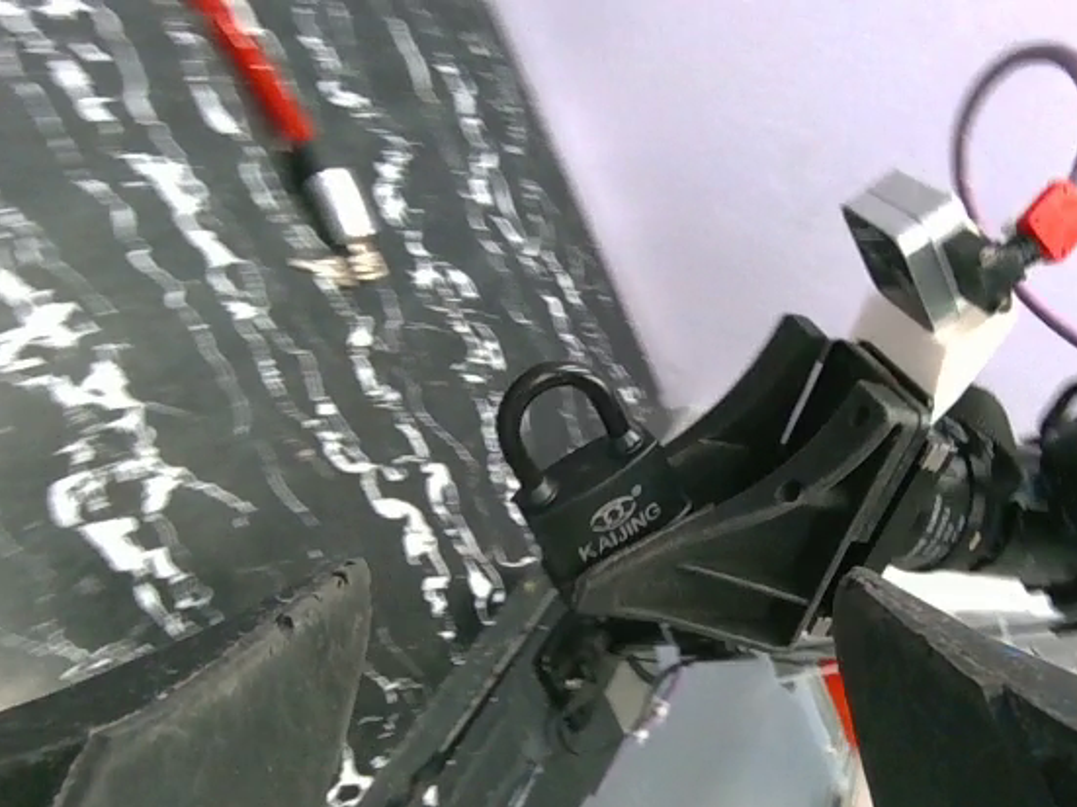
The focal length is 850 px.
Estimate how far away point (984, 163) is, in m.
0.669
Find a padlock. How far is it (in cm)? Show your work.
Location: (604, 497)
Endpoints: (514, 497), (637, 425)
Size in pixels = √((637 - 514)² + (497 - 425)²) = 143 px
Actual size ≈ 4.9 cm
Distance from the camera = focal length × actual size / size in pixels = 850 × 4.9 / 143 = 29.1 cm
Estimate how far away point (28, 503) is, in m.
0.335
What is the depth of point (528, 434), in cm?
63.2
